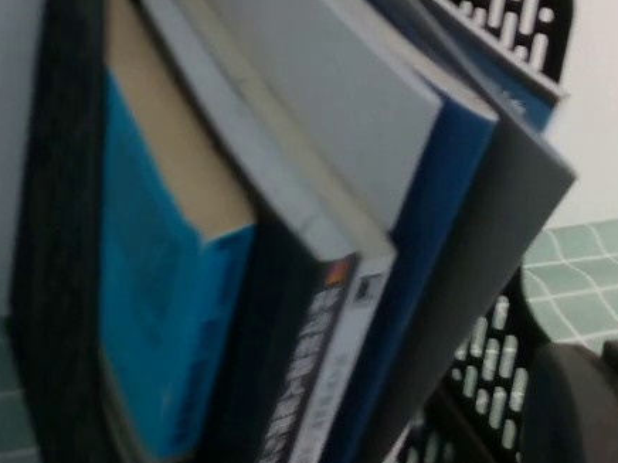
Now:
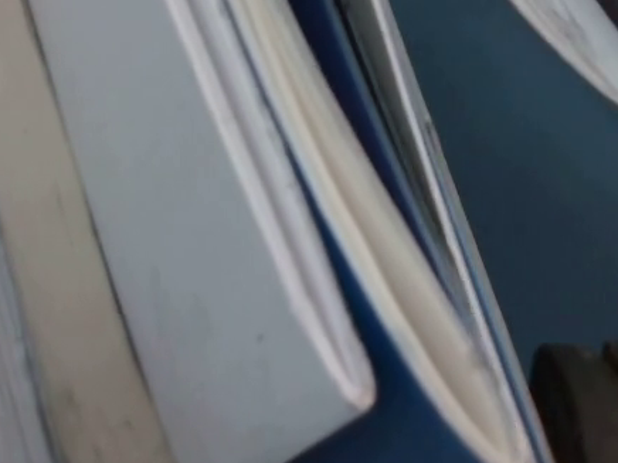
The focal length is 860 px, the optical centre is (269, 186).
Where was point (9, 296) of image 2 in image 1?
[289, 167]
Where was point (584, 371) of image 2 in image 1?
on the gripper
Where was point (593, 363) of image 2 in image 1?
on the gripper
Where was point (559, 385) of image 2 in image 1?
on the gripper
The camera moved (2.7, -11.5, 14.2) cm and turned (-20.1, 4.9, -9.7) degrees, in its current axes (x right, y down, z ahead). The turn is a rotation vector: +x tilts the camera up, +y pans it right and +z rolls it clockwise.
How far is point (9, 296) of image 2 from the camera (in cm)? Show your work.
Same point in image 1: (289, 167)
Lens distortion: small
Without the rotation = (289, 167) rotated by (20.1, -4.9, 9.7) degrees = (244, -152)
Shift in y = -152 - 296 = -448 px
Pixels from centre = -152 - 186 = -338 px
Depth = (focal length * move down - pixels from centre * move ahead) / shift = (860 * (-11.5) - (-338) * 14.2) / (-448) = (-9890 - (-4799.6)) / (-448) = -5090.4 / (-448) = 11.4 cm
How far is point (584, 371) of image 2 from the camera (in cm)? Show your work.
Same point in image 1: it moves with the camera, so can't triangulate
Estimated depth ≈ 10.3 cm
